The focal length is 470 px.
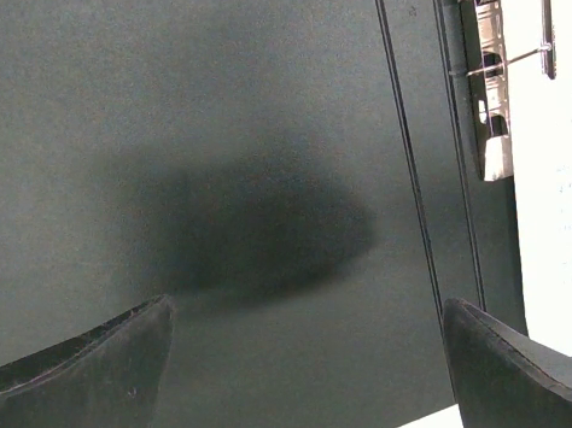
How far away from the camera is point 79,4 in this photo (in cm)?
14.5

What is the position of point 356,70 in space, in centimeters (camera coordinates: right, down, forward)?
(2.4, -4.8, 16.0)

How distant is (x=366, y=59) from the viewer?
16.0 cm

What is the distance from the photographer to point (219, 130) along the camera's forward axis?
16.1 centimetres

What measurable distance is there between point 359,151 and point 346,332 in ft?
0.247

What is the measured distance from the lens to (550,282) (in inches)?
7.82

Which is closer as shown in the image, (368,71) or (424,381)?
(368,71)

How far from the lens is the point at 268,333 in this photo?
18.8 centimetres

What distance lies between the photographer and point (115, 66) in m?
0.151

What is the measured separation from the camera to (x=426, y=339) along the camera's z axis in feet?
0.656

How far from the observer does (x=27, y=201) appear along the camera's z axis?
0.160m

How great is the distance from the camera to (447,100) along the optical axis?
0.168 m

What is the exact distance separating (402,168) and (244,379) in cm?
10.6

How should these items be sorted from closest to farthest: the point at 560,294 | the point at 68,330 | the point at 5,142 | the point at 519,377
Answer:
1. the point at 519,377
2. the point at 5,142
3. the point at 68,330
4. the point at 560,294

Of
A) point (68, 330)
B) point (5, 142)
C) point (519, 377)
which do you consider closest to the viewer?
point (519, 377)

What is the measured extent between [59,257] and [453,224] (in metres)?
0.145

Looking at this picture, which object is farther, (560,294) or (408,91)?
(560,294)

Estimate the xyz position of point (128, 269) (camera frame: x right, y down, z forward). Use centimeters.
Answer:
(-5.5, 2.0, 17.2)

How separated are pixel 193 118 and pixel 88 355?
85 millimetres

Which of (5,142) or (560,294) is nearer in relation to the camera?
(5,142)

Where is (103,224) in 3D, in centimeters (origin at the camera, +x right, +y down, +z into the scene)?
(-6.1, 0.4, 16.5)

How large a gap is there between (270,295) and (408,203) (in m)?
0.064
